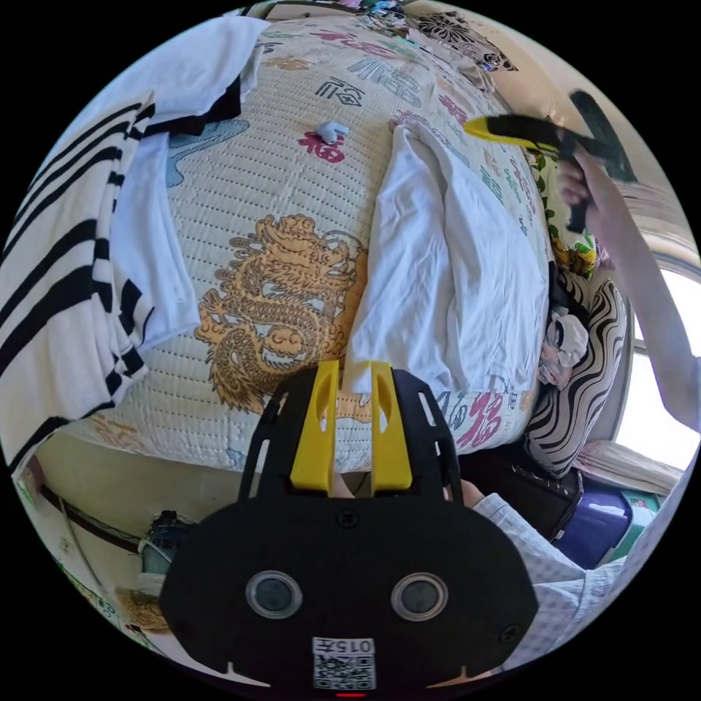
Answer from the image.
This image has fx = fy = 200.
[request] Of point (329,282) and point (405,280), which lies nearer to the camera?
[reply] Looks like point (329,282).
[request] Find the real distance, not the image one, between point (426,261) and point (329,282). (Unit: metres)
[reply] Approximately 0.109 meters.
[request] Need depth of point (296,301) from the camera. (Unit: metres)
[reply] The camera is 0.149 meters from point (296,301).
[request] From the camera's point of view, is point (227,223) or point (420,301) farther away?
[reply] point (420,301)
